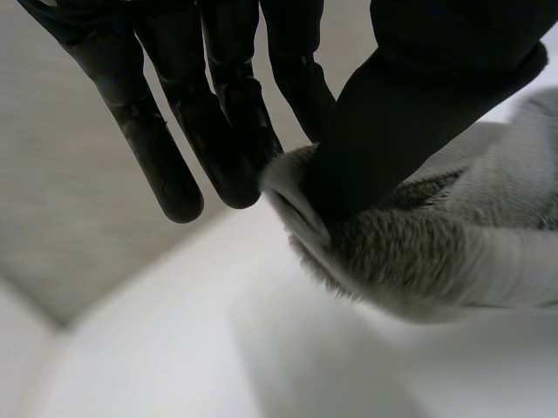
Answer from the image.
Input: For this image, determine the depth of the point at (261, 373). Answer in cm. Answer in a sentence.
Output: Seen from the camera, the point at (261, 373) lies at a depth of 29.4cm.
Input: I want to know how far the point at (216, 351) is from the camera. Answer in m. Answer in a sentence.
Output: The distance from the camera to the point at (216, 351) is 0.342m.
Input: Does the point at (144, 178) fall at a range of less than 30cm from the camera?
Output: No.
